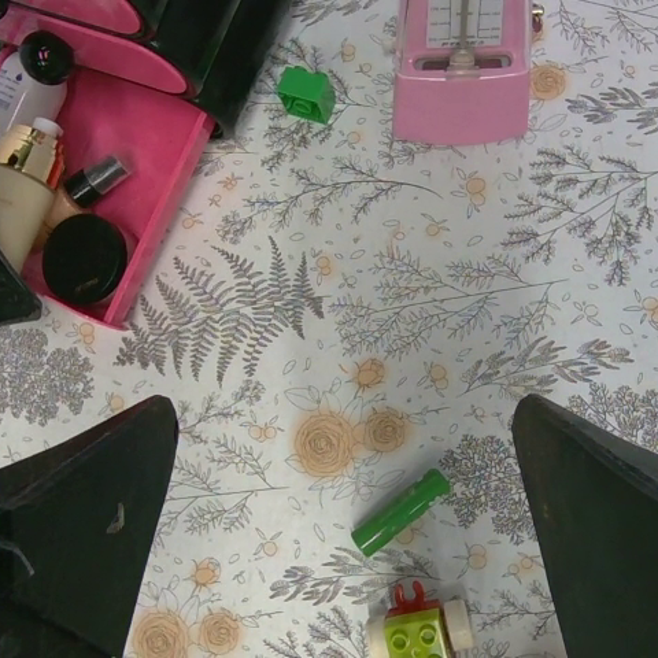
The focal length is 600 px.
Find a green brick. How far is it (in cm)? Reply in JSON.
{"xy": [306, 96], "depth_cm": 40.0}
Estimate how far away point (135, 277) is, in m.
0.40
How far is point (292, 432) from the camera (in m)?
0.40
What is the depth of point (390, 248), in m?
0.41
